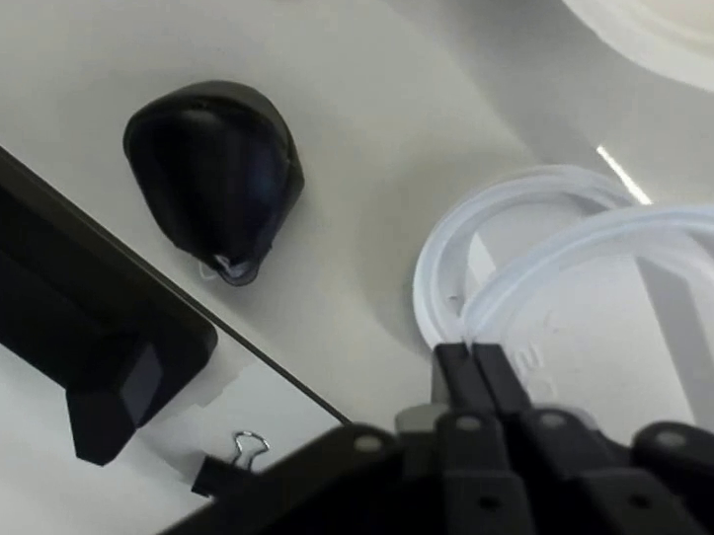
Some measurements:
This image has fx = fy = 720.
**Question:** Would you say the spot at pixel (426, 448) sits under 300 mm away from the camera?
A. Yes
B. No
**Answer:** A.

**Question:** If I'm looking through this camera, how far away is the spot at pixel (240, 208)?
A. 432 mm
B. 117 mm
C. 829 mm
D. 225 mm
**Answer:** D.

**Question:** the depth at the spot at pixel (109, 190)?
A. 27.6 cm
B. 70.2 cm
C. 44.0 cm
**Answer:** A.

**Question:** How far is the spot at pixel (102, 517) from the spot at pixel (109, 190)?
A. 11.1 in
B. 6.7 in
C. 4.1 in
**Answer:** B.

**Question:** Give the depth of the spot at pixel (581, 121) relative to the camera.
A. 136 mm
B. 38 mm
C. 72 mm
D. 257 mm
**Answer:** D.

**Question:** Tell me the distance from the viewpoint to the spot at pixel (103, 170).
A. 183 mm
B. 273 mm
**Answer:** B.

